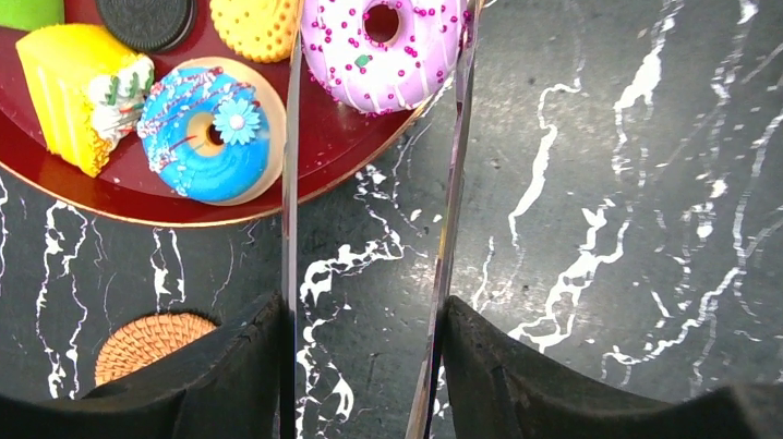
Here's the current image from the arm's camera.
[request] Picture this frame reflected across its horizontal center line. On which side of the blue donut at (200, 100), right or left, does the pink donut at (380, 76) land?
[reply] right
[request] Which of the pink donut at (380, 76) or the blue donut at (200, 100) could be slid right, as the camera sees it, without getting any closer to the other?
[reply] the pink donut
